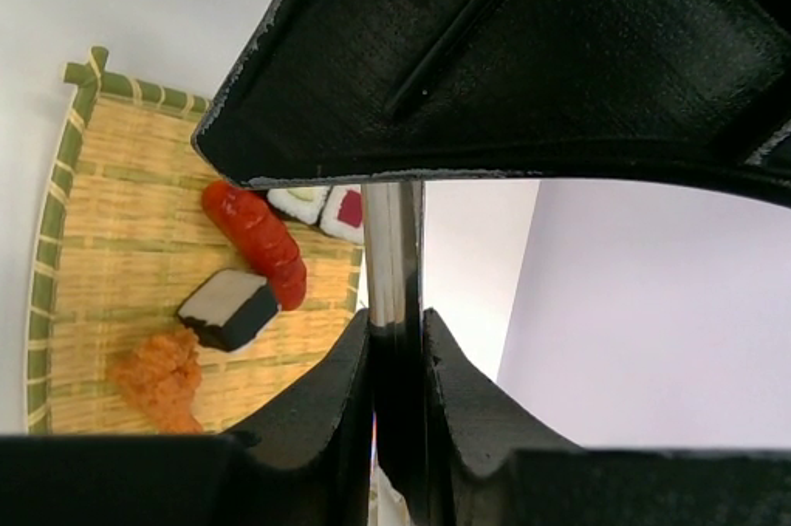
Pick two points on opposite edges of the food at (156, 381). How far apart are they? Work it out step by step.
Physical size ≈ 3.8 cm
Opposite edges: (115, 382), (200, 380)
Size in the image = √((200 − 115)² + (382 − 380)²) = 85 px
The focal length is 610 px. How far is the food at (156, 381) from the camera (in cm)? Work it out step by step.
Depth = focal length × physical size ÷ size in the image = 610 × 3.8 ÷ 85 = 27.3 cm
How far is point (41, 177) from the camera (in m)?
0.266
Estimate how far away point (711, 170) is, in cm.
8.1
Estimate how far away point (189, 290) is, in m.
0.328
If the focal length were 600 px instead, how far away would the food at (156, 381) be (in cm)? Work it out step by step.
Depth = focal length × physical size ÷ size in the image = 600 × 3.8 ÷ 85 = 26.8 cm
